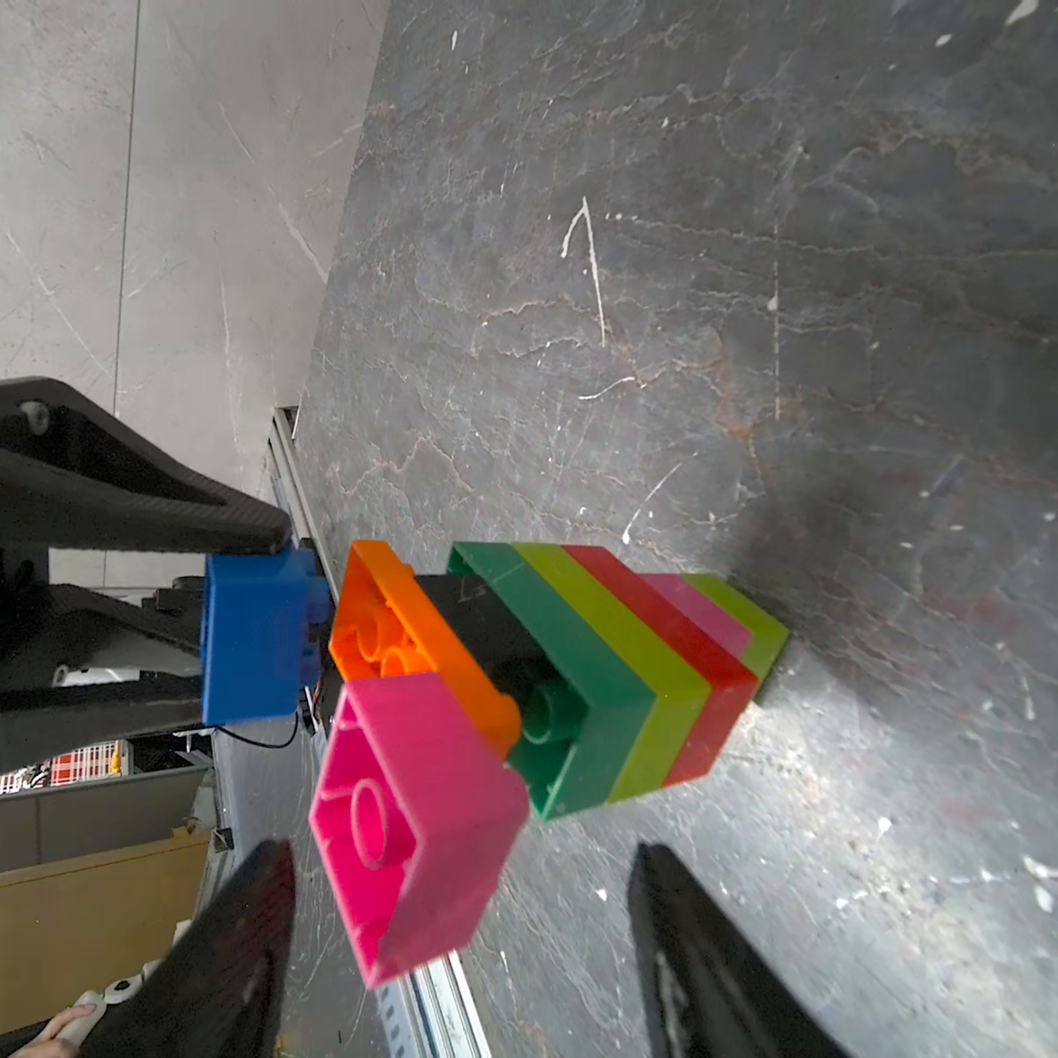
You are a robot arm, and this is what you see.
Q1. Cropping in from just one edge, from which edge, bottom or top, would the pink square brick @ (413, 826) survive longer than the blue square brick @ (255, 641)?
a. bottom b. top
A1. b

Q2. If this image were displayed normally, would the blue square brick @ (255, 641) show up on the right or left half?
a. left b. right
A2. a

